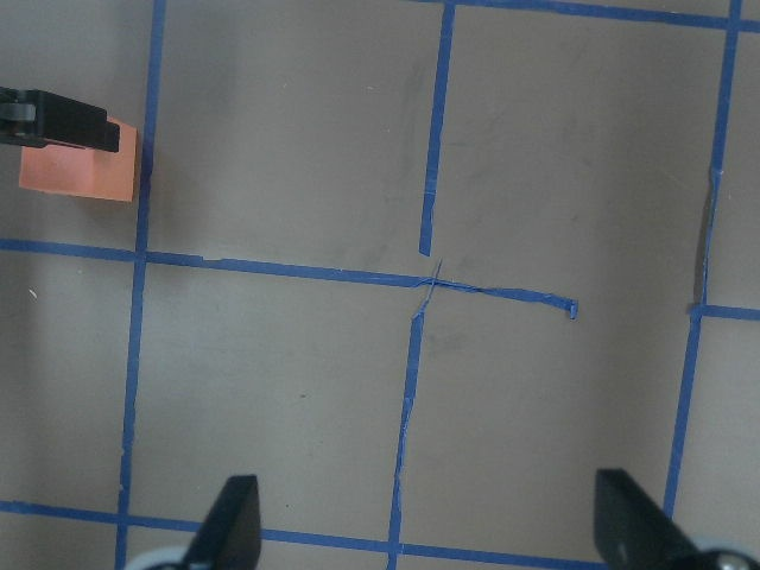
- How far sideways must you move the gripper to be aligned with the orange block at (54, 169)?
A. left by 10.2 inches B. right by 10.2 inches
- A.
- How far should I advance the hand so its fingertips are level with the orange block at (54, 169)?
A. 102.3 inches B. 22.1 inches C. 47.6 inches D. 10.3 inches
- D.
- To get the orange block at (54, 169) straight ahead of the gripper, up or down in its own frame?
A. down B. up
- B.
